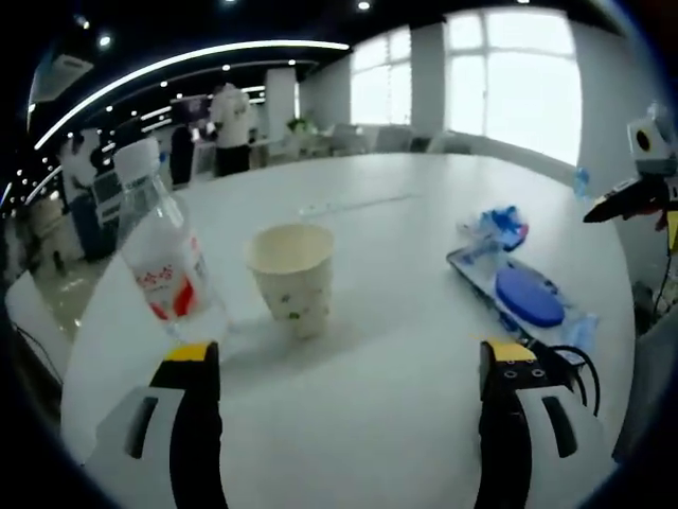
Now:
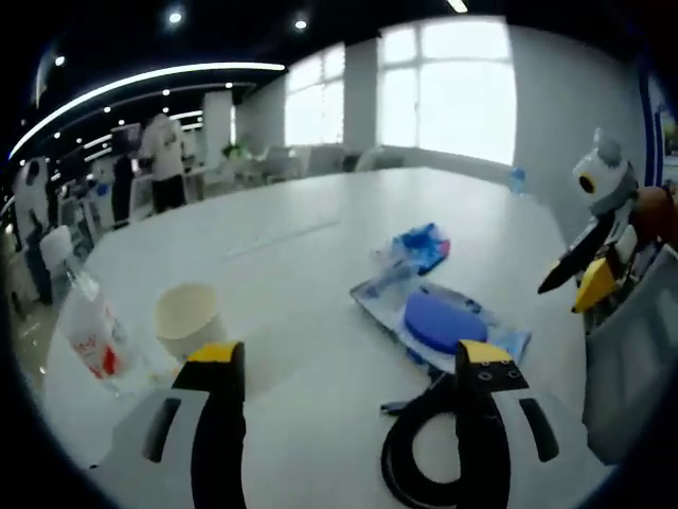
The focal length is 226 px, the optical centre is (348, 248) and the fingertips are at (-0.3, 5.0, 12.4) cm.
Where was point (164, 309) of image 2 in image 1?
[263, 244]
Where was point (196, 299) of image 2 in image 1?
[306, 237]
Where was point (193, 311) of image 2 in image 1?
[300, 249]
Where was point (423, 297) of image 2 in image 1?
[510, 271]
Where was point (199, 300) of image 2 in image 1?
[310, 238]
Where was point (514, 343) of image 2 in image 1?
[585, 325]
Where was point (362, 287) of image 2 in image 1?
[458, 253]
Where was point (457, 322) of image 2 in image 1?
[539, 299]
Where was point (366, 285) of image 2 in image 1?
[461, 252]
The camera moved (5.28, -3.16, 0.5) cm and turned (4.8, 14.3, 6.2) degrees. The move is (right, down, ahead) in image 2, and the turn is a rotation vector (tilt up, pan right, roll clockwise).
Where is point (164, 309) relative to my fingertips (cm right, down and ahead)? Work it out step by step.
Same point in image 1: (263, 244)
Lens distortion: too large to triangulate
Depth: about 14.5 cm
Right of the camera: about -16.3 cm
Down from the camera: about 5.3 cm
From the fingertips = (right, down, depth) - fingertips = (-16.3, 5.3, 14.5) - (-0.3, 5.0, 12.4) = (-16.0, 0.3, 2.1) cm
Between the fingers? no
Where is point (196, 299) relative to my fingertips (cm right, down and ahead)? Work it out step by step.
Same point in image 1: (306, 237)
Lens distortion: too large to triangulate
Depth: about 16.1 cm
Right of the camera: about -13.3 cm
Down from the camera: about 4.4 cm
From the fingertips = (right, down, depth) - fingertips = (-13.3, 4.4, 16.1) - (-0.3, 5.0, 12.4) = (-13.0, -0.6, 3.7) cm
Between the fingers? no
